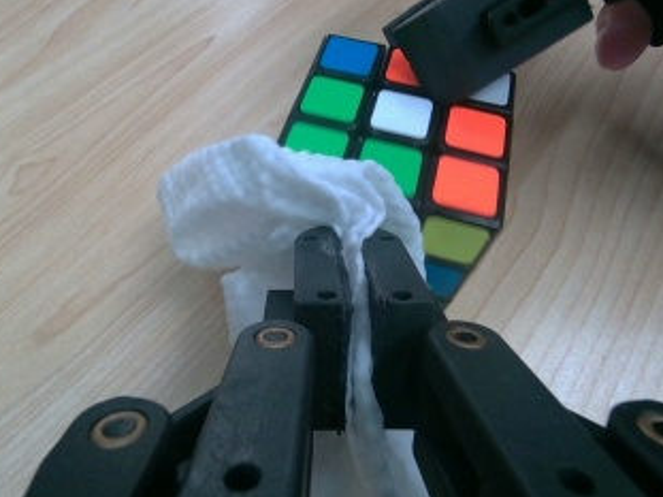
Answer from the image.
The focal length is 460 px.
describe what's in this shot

A black gripper pinches a white cloth or tissue next to a scrambled puzzle cube on a light wood-grain surface, with another black part and a bit of a finger at the top right.

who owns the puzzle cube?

Can't tell from the photo.

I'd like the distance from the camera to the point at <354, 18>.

22.6 cm

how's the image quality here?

Slightly soft and low-res, but readable.

